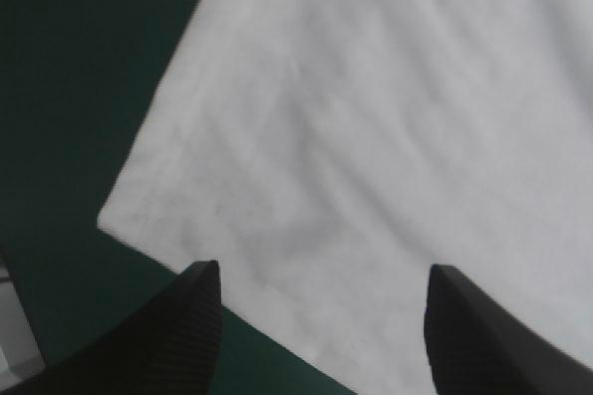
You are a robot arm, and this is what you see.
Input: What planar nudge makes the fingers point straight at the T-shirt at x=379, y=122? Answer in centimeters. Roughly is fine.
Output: Right 3 cm, up 1 cm
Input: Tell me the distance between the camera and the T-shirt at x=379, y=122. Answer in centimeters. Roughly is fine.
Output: Approximately 23 cm
